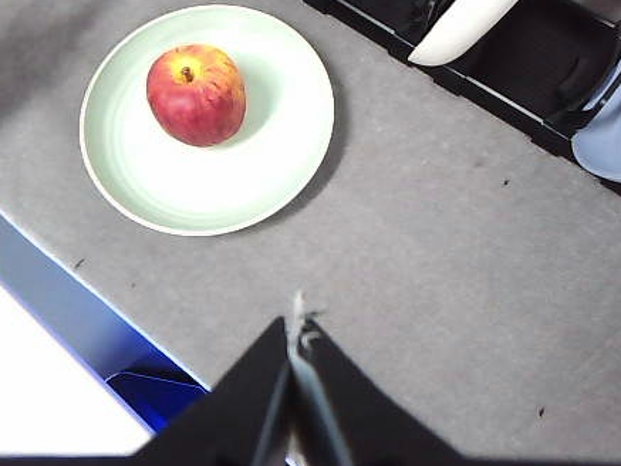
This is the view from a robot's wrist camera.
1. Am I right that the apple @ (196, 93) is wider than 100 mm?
no
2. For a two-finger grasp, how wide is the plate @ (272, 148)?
From the image, the width of the plate @ (272, 148) is estimated at 196 mm.
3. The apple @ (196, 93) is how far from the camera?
The apple @ (196, 93) lies at roughly 450 mm from the camera.
